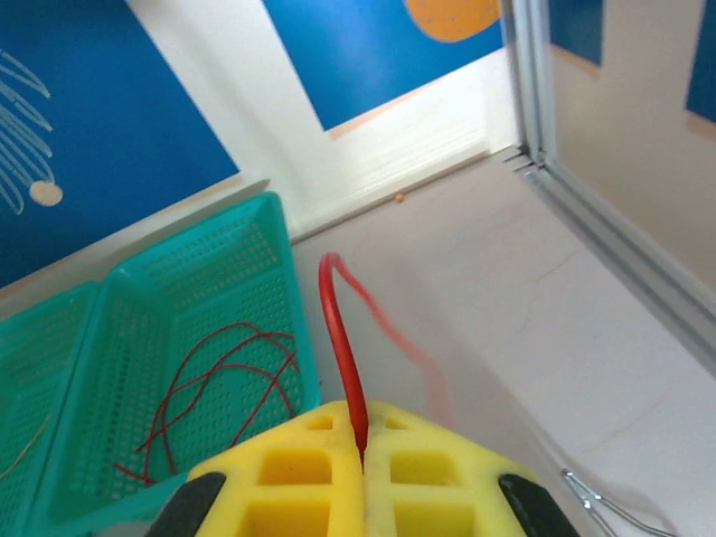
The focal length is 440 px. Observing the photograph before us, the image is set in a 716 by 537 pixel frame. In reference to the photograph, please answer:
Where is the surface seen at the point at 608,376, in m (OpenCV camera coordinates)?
(0.213, 0.091, 0.368)

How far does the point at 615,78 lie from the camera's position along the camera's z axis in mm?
433

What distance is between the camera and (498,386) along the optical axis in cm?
39.7

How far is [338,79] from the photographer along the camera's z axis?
537 mm

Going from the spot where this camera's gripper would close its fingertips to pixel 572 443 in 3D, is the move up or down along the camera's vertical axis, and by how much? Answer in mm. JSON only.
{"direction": "down", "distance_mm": 104}

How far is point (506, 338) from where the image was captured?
0.427m

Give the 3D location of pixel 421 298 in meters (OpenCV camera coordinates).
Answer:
(0.074, 0.034, 0.499)

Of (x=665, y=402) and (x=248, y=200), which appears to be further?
(x=248, y=200)

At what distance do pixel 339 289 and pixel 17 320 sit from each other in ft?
1.459

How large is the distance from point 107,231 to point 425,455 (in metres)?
0.643

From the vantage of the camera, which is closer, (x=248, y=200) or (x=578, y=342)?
(x=578, y=342)

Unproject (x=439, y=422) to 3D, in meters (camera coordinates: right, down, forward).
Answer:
(0.075, 0.139, 0.396)

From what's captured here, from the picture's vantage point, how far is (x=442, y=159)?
2.104 ft

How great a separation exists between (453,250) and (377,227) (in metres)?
0.125

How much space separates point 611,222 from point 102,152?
2.003ft

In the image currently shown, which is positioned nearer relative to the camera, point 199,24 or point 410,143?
point 199,24

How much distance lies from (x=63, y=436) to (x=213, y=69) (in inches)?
16.16

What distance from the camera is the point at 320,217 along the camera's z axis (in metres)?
0.660

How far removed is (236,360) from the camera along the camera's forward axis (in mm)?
532

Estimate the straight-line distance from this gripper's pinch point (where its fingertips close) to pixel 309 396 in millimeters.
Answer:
256

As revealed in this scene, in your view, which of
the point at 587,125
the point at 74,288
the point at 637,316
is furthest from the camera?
the point at 74,288

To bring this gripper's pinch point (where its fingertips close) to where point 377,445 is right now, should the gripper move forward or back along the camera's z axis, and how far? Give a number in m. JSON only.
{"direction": "back", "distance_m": 0.022}

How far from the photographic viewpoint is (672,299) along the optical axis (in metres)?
0.406

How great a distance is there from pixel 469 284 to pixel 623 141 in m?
0.222

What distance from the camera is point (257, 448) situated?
7.2cm

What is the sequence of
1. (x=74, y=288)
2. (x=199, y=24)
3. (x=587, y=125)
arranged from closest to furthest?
(x=199, y=24) < (x=587, y=125) < (x=74, y=288)

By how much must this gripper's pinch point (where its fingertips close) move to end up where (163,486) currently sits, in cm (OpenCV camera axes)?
(-14.7, 13.2, 23.7)
